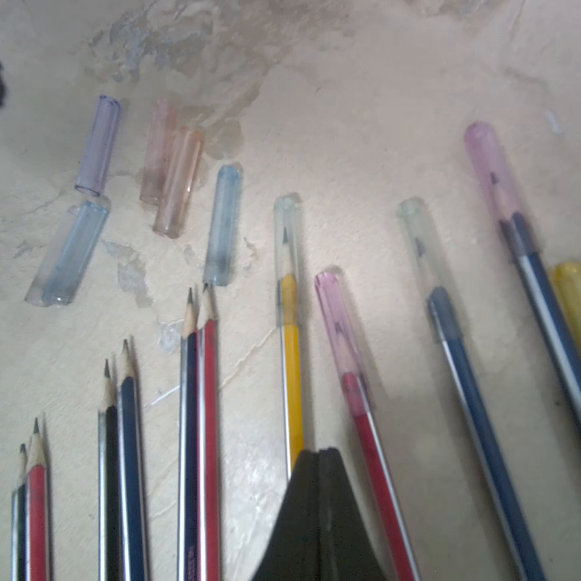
For the fingertips to be even with the glossy yellow pencil located at [286, 206], the arm must advance 73 mm.
Reaching the bare red pencil located at [38, 501] means the fingers travel 120 mm left, 49 mm down and 23 mm forward.
Before approaching the glossy yellow pencil located at [286, 206], the arm must first move 14 mm left and 56 mm up.
